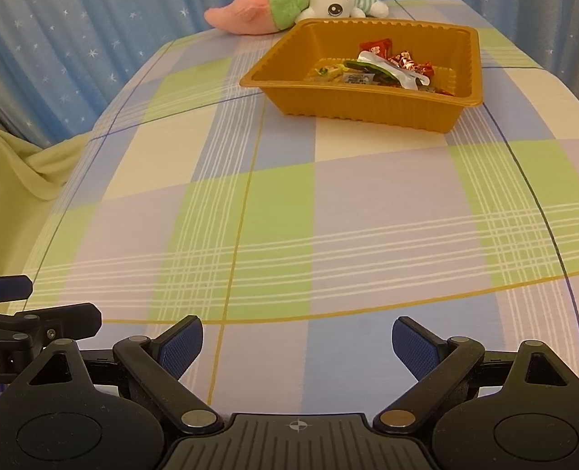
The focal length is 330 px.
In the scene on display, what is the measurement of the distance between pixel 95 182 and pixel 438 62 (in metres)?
0.542

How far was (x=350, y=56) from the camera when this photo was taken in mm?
474

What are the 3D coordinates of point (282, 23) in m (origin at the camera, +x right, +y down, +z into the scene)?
(-0.016, -0.421, 0.582)

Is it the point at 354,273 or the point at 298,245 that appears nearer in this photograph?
the point at 354,273

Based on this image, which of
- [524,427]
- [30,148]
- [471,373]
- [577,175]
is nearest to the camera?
[524,427]

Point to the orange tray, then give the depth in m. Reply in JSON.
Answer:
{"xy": [371, 110], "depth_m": 0.352}

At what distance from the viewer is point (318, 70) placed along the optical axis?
46.8 centimetres

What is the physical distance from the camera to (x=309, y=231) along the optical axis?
30.7cm

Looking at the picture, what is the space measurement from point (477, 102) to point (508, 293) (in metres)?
0.177

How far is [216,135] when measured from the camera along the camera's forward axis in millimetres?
437

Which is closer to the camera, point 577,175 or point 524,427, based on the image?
point 524,427

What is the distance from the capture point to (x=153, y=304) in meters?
0.299

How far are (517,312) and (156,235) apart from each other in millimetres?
353

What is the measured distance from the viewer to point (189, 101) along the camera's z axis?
520mm

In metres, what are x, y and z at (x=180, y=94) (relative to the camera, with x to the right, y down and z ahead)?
(-0.194, -0.248, 0.545)

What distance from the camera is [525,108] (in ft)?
1.116

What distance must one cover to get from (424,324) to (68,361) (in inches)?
8.94

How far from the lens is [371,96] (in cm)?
32.9
